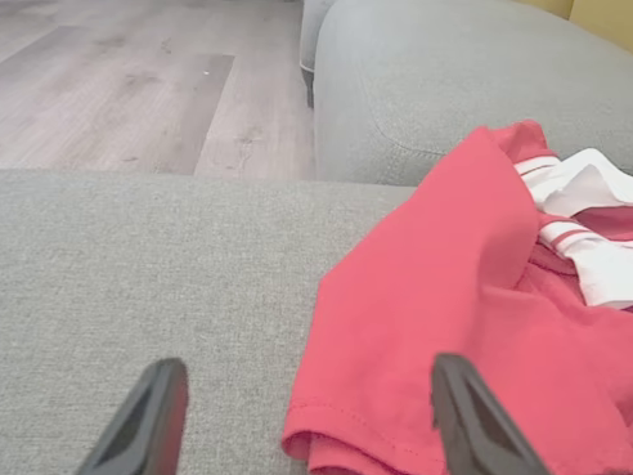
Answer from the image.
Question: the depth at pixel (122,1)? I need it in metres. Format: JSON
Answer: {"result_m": 3.273}

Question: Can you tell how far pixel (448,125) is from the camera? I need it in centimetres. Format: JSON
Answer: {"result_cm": 72.0}

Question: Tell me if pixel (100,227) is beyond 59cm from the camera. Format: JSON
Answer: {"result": false}

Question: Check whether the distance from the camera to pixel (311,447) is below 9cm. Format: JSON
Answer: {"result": false}

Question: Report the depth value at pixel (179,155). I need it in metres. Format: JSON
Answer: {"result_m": 1.530}

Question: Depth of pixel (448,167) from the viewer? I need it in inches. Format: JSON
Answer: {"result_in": 15.6}

